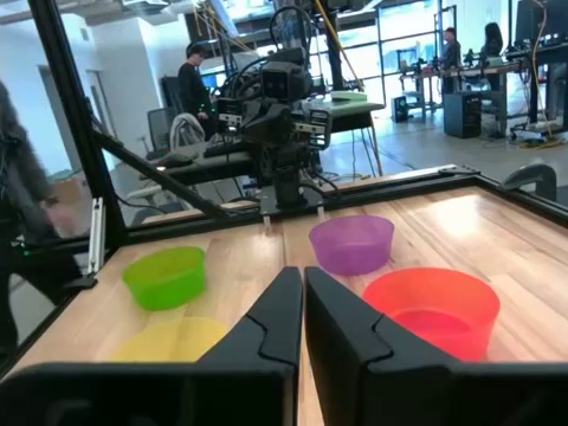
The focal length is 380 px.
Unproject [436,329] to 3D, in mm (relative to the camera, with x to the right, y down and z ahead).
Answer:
(149, 114, 380)

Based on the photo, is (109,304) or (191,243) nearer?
(109,304)

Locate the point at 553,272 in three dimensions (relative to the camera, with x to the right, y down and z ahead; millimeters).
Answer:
(310, 69, 451)

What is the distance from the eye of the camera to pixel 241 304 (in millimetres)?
486

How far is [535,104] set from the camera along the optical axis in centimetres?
432.2

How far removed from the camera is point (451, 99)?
478.1 cm

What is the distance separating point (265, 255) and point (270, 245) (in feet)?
0.12

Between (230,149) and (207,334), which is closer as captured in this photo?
(207,334)

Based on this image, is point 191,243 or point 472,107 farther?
point 472,107

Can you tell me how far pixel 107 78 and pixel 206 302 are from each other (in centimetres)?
540.1

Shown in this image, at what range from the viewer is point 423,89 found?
5045mm

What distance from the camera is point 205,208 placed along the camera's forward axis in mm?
772

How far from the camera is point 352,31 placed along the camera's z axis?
4.69 m

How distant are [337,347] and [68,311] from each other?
57.8 centimetres

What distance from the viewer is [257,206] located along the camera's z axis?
827 mm

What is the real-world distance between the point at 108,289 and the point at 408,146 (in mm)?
4748

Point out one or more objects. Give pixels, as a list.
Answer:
- person (5, 127)

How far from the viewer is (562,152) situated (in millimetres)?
3819
